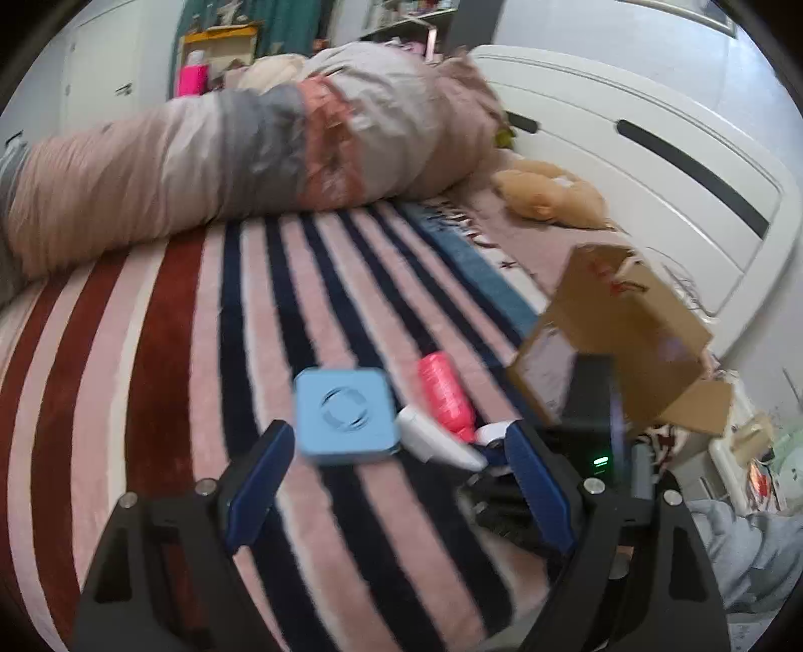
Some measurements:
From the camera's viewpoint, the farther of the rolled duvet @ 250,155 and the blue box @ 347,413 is the rolled duvet.
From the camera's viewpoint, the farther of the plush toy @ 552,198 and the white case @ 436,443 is the plush toy.
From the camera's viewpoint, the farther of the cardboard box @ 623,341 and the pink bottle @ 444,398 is the pink bottle.
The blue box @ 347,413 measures 8.2 cm across.
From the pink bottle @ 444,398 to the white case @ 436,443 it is 4.7 cm.
